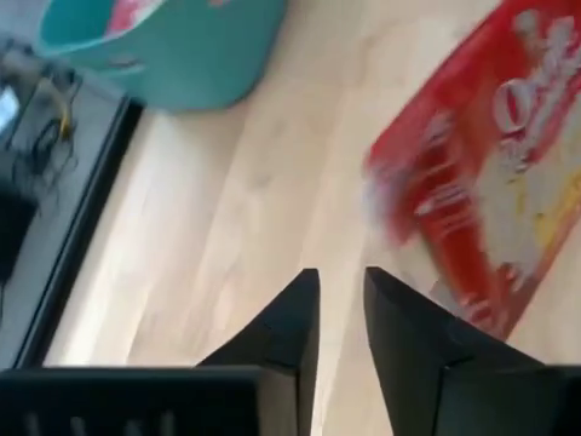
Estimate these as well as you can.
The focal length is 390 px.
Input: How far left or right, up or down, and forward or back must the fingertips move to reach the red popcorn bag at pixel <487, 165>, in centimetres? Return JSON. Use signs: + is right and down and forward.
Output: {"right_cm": 5.5, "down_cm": -2.6, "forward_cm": 4.3}
